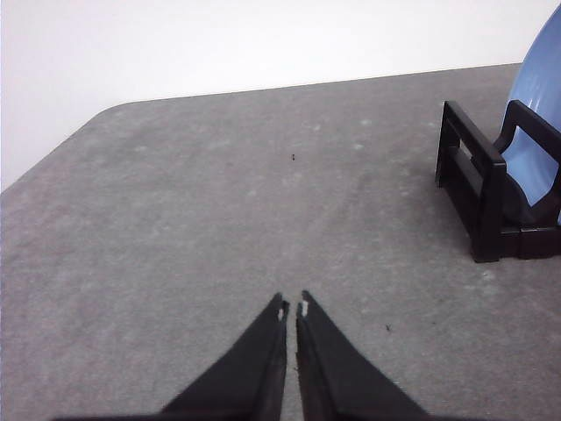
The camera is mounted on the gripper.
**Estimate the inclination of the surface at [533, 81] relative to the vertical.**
32°.

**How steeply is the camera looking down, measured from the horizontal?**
33°.

